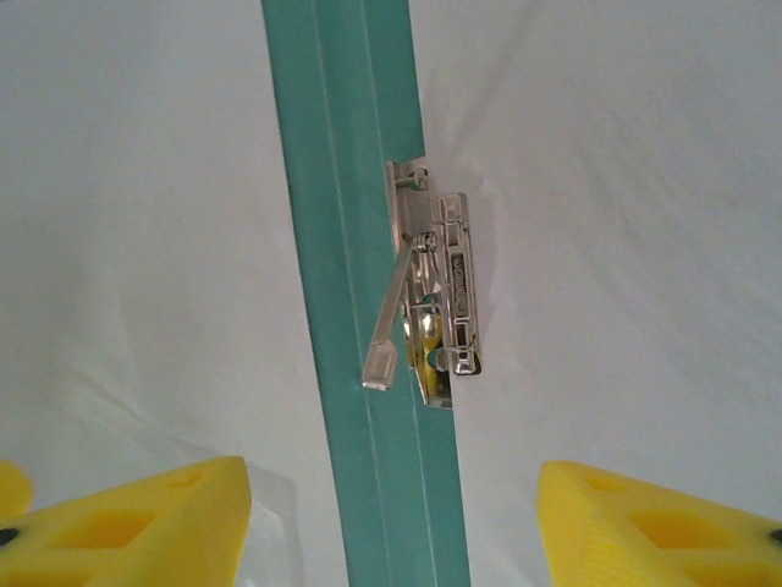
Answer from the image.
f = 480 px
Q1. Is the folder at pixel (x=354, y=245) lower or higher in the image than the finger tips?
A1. Higher

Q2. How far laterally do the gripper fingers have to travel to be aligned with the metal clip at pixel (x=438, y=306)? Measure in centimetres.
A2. 1.6 centimetres to the right

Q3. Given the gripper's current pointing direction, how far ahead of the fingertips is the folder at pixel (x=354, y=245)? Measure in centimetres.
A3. 11.7 centimetres

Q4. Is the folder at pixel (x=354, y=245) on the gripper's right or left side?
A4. Left

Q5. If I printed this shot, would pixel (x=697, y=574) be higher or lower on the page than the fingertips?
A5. Lower

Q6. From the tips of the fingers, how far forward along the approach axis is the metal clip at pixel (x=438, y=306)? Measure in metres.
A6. 0.097 metres

